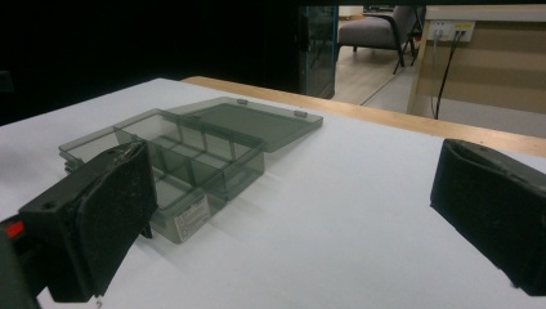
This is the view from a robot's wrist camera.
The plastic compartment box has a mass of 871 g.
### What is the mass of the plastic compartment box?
The plastic compartment box has a mass of 871 g.

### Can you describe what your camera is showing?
A clear grey plastic compartment box with its lid open sits on a white tabletop between two black gripper fingers, with a grey chair and cables plugged into a socket in the background.

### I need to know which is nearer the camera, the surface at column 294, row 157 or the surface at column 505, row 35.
The closer one is the surface at column 294, row 157.

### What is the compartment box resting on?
The compartment box is resting on the white tabletop.

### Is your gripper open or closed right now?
My gripper is open.

